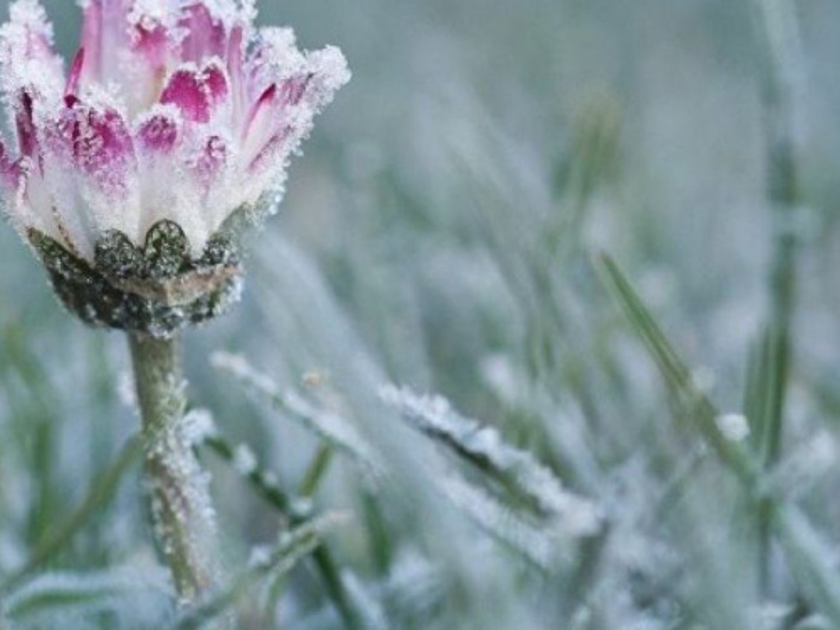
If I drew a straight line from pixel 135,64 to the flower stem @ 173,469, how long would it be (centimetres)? 1.6
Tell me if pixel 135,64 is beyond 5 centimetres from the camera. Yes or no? Yes
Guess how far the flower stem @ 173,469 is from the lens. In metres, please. 0.101
